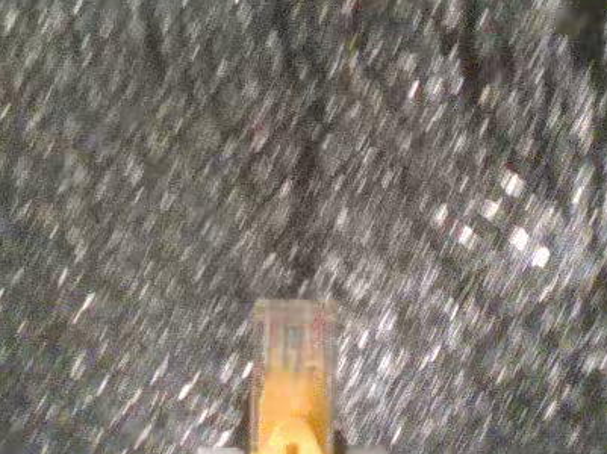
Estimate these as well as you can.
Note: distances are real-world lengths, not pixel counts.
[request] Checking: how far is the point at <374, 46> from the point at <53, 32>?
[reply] 7.7cm
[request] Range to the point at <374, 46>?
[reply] 22.4cm
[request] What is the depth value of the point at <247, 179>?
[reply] 23.4cm
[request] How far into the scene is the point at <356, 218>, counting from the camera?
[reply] 23.7cm
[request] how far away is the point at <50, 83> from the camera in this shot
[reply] 22.7cm
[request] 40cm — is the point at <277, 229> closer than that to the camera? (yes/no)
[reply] Yes
